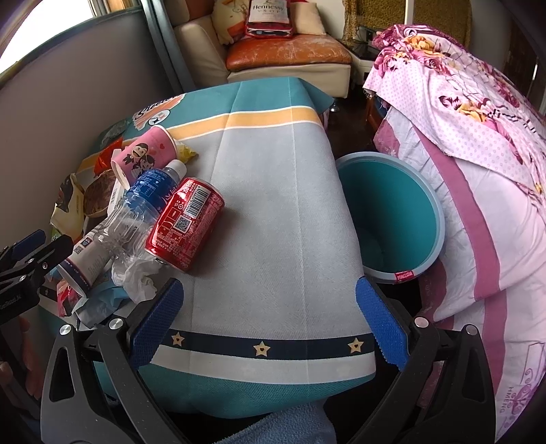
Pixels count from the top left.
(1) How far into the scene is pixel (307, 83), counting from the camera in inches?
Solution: 17.6 in.
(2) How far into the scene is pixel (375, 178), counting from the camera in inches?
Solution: 14.8 in.
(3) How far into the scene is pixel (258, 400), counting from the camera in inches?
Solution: 5.7 in.
